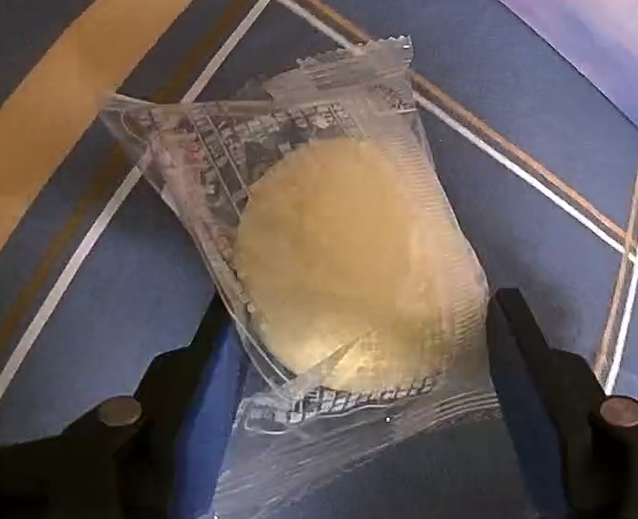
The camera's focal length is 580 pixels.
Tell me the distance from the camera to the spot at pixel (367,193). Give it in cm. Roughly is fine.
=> 11
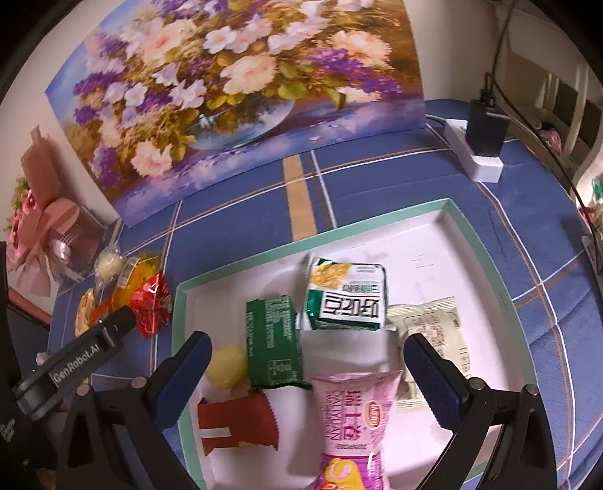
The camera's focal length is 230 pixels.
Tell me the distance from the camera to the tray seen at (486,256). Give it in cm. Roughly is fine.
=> 15
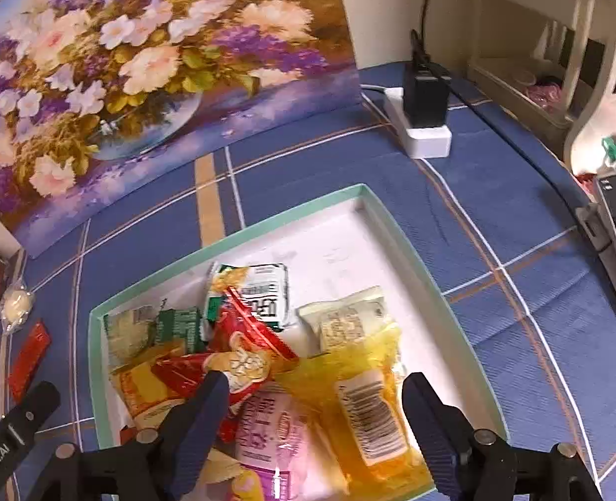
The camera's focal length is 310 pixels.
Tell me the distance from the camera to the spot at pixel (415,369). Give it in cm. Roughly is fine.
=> 20
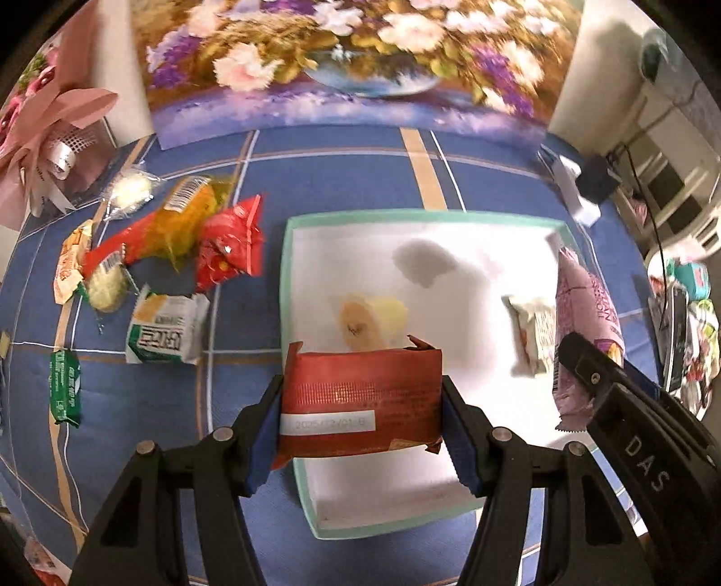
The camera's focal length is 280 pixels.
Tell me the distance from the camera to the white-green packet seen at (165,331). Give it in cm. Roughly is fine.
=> 17
